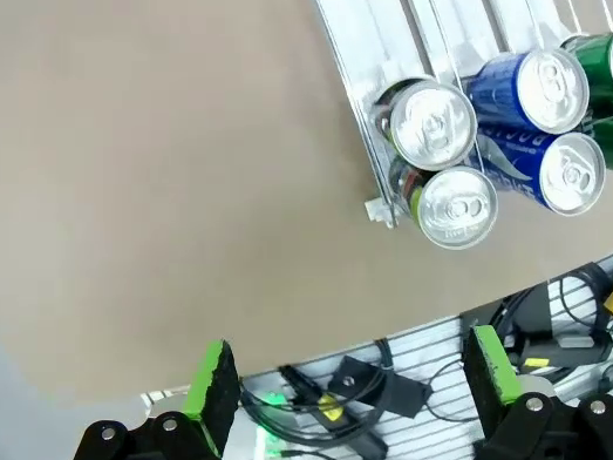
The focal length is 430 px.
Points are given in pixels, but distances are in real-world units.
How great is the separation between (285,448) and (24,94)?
0.595 meters

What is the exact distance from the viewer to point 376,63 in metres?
0.336

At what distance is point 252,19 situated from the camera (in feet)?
1.101

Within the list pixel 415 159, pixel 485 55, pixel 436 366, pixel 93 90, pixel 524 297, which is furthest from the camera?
pixel 436 366

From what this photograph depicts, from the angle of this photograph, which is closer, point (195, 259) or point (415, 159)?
point (415, 159)

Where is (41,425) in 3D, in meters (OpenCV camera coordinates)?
(-1.000, 0.733, 1.260)

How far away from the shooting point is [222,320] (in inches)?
16.53

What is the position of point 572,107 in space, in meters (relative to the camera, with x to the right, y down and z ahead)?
(0.159, -0.073, 0.212)

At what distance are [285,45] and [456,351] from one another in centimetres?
47.9

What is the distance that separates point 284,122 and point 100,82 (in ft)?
0.599

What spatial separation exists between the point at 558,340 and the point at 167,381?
0.542m

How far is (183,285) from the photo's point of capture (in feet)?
1.345

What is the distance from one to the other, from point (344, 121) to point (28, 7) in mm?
351

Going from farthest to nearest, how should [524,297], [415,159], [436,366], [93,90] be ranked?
[436,366] → [524,297] → [93,90] → [415,159]

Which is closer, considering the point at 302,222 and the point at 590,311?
the point at 302,222

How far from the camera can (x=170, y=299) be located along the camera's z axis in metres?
0.415

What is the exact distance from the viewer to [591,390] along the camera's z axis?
604 millimetres

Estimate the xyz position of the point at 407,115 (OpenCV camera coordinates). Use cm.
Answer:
(5.9, -6.7, 23.8)

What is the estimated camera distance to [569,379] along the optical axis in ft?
1.966

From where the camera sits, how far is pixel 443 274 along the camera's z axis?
1.303 feet

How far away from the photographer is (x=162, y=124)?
0.365m

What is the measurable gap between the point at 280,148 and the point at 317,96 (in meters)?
0.055

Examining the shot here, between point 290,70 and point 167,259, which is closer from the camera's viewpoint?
point 290,70
